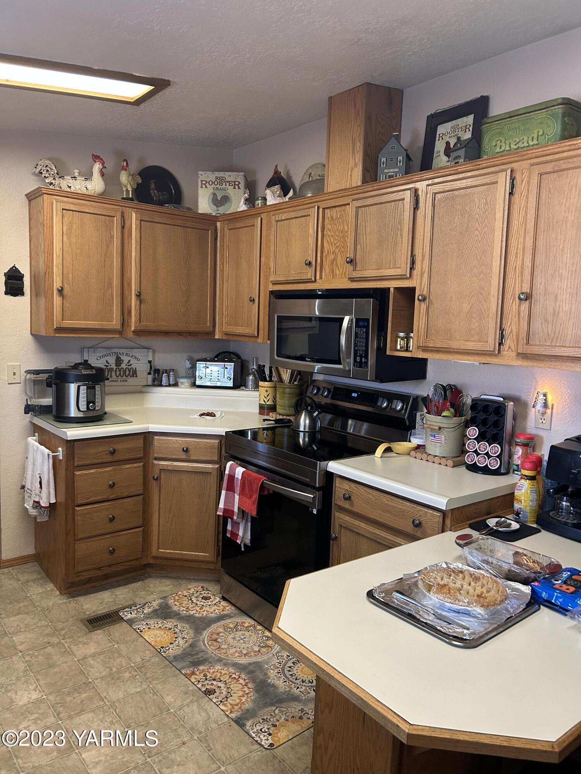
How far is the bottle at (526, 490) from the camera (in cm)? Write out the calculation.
Edges: (529, 456), (525, 523)
Real span ≈ 25.7 cm
Span in the image = sqrt((529 - 525)^2 + (523 - 456)^2) = 67 px
Focal length ≈ 580 px
Distance from the camera = focal length * real span / span in the image = 580 * 25.7 / 67 = 222.5 cm
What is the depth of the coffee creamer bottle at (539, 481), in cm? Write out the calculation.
Edges: (530, 452), (542, 507)
Real span ≈ 22.4 cm
Span in the image = sqrt((542 - 530)^2 + (507 - 452)^2) = 56 px
Distance from the camera = focal length * real span / span in the image = 580 * 22.4 / 56 = 232.0 cm
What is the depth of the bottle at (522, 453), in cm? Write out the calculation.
Edges: (525, 432), (518, 475)
Real span ≈ 18.3 cm
Span in the image = sqrt((525 - 518)^2 + (475 - 432)^2) = 44 px
Distance from the camera = focal length * real span / span in the image = 580 * 18.3 / 44 = 241.2 cm
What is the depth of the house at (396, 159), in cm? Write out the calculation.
Edges: (394, 133), (394, 178)
Real span ≈ 21.3 cm
Span in the image = 178 - 133 = 45 px
Distance from the camera = focal length * real span / span in the image = 580 * 21.3 / 45 = 274.5 cm
